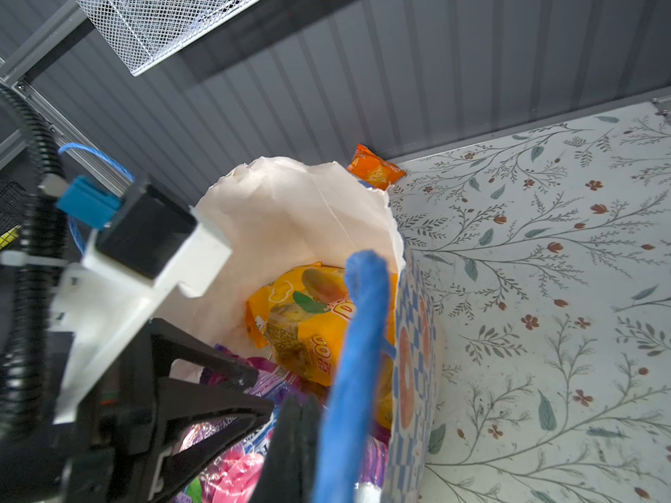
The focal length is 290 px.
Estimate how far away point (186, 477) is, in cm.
15.0
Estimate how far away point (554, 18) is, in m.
0.409
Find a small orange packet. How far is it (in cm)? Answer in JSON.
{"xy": [375, 172], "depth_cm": 55.9}
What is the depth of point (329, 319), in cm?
25.8
